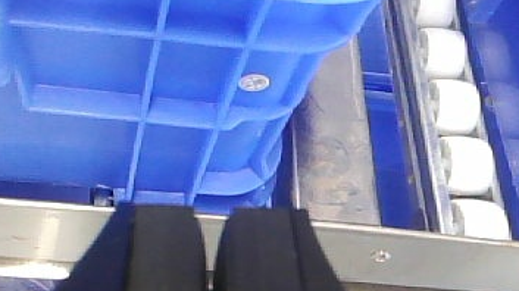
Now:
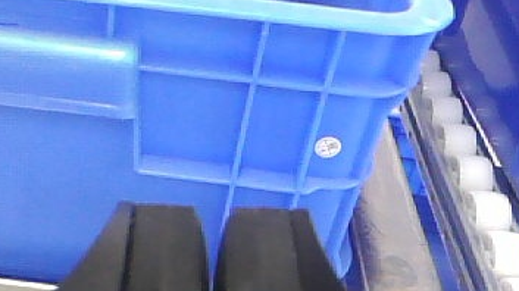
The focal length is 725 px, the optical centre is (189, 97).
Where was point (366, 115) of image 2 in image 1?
[298, 59]
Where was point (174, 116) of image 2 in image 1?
[65, 57]
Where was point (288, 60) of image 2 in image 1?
[201, 15]
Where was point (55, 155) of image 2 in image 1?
out of view
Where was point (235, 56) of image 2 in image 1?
[134, 6]
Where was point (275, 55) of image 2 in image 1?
[185, 5]
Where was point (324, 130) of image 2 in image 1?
[248, 71]
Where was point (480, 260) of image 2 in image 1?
[424, 115]
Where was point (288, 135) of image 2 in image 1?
[206, 74]
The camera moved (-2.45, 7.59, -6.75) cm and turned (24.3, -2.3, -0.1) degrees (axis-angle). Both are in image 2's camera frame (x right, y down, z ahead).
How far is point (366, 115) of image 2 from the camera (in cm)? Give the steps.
Same point in image 1: (298, 59)
Lens distortion: small
Corrected for the turn = (298, 59) rotated by (-24.3, 2.3, 0.1) degrees = (337, 381)
Parallax in y = 381 - 115 = 266 px
Pixels from centre = 381 - 97 = 284 px
Depth = (focal length * move down - pixels from centre * move ahead) / parallax = (725 * 7.59 - 284 * (-6.75)) / 266 = (5502.75 - (-1917)) / 266 = 7419.75 / 266 = 27.9 cm
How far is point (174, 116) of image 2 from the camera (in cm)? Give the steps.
Same point in image 1: (65, 57)
Lens distortion: small
Corrected for the turn = (65, 57) rotated by (-24.3, 2.3, 0.1) degrees = (87, 376)
Parallax in y = 376 - 116 = 260 px
Pixels from centre = 376 - 97 = 279 px
Depth = (focal length * move down - pixels from centre * move ahead) / parallax = (725 * 7.59 - 279 * (-6.75)) / 260 = (5502.75 - (-1883.25)) / 260 = 7386 / 260 = 28.4 cm
